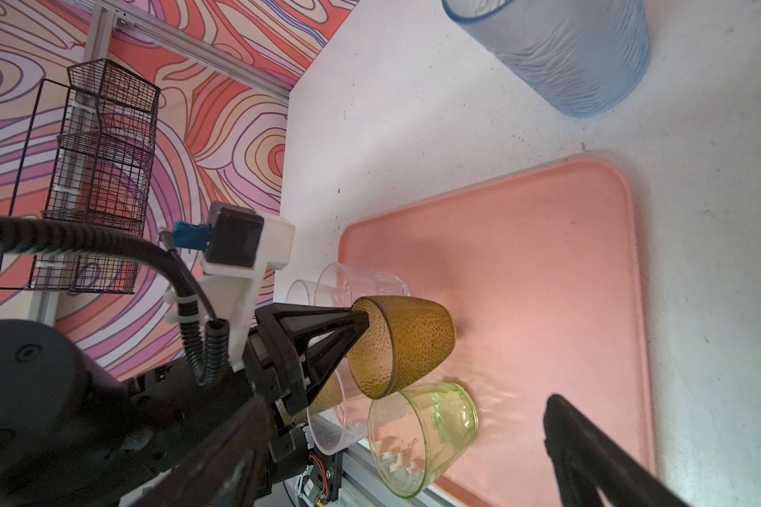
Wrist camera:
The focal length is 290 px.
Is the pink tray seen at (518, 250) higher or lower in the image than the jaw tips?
Higher
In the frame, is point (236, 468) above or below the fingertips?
Below
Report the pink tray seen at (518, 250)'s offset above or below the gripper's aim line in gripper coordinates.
1.3 inches down
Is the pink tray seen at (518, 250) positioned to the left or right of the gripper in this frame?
Right
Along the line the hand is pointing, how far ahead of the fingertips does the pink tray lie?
6.5 inches
